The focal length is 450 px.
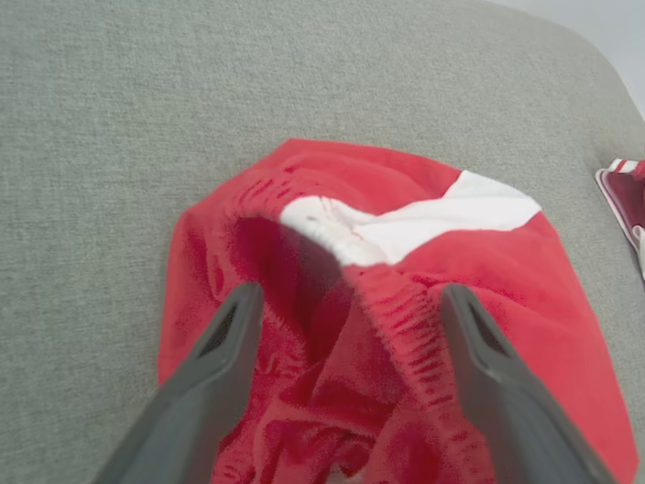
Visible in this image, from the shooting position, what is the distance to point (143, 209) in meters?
0.17

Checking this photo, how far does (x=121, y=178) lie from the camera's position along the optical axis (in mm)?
168

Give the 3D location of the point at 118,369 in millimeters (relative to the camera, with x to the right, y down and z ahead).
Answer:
(-65, 41, 143)

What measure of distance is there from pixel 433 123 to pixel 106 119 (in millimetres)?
184

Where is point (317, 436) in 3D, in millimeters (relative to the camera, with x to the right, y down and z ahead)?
(-2, 54, 124)

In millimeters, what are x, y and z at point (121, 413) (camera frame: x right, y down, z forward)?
(-62, 53, 138)

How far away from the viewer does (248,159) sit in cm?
19.9

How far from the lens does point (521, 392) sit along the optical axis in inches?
2.89

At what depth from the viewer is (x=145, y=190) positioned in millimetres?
170

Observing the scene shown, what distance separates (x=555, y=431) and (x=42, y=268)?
0.15m

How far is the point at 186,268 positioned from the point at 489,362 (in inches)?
4.25

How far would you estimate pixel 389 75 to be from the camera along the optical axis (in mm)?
278

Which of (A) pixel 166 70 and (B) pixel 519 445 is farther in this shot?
(A) pixel 166 70

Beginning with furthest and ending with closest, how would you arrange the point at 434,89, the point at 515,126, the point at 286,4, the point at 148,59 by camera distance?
1. the point at 515,126
2. the point at 434,89
3. the point at 286,4
4. the point at 148,59

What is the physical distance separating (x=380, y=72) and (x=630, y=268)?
0.23m

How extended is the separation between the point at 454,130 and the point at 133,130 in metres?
0.19

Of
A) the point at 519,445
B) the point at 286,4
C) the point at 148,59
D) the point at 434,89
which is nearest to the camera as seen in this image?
the point at 519,445

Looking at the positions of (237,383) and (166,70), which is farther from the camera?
(166,70)

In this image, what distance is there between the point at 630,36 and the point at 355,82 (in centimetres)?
79.6

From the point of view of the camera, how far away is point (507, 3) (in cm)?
62.2

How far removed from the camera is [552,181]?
0.32m

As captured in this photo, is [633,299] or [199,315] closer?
[199,315]

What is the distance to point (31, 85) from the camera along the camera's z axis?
0.550ft
